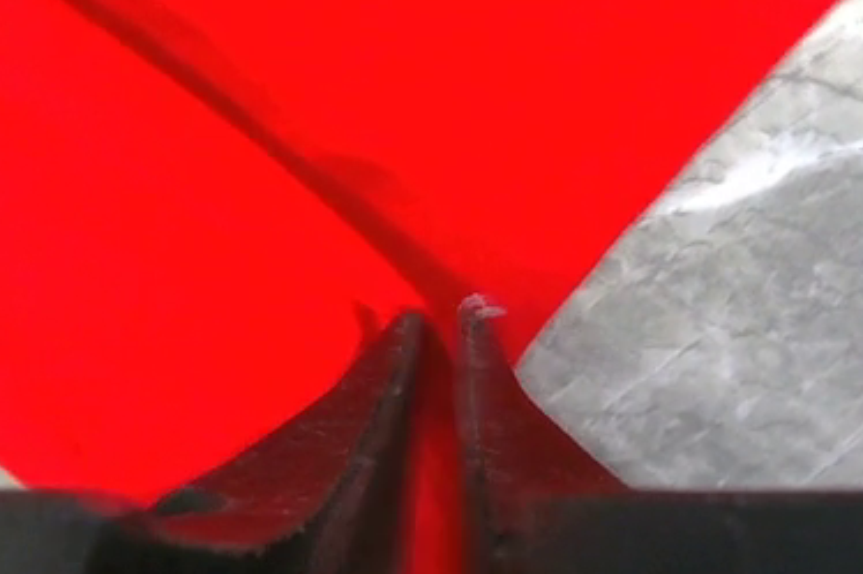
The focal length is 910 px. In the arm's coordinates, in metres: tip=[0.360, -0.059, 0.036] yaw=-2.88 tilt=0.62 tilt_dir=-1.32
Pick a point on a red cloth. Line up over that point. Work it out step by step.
Red cloth: pixel (264, 17)
Where the gripper would land: (442, 291)
Gap right in the picture ≈ -0.031 m
Gap up in the picture ≈ 0.051 m
Picture right, in the arm's axes = (cos(yaw), sin(yaw)) = (cos(-2.88), sin(-2.88)) = (-0.966, -0.259)
Picture up, in the arm's axes = (-sin(yaw), cos(yaw)) = (0.259, -0.966)
Move = gap right × picture right + gap up × picture up = -0.031 × (-0.966, -0.259) + 0.051 × (0.259, -0.966) = (0.043, -0.041) m
Goal = tip + move = (0.360, -0.059) + (0.043, -0.041) = (0.403, -0.100) m
Length of the move = √(0.043² + (-0.041)²) = 0.059 m
Lined up before the move (within 0.02 m)? 0.059 ≥ 0.02, so no
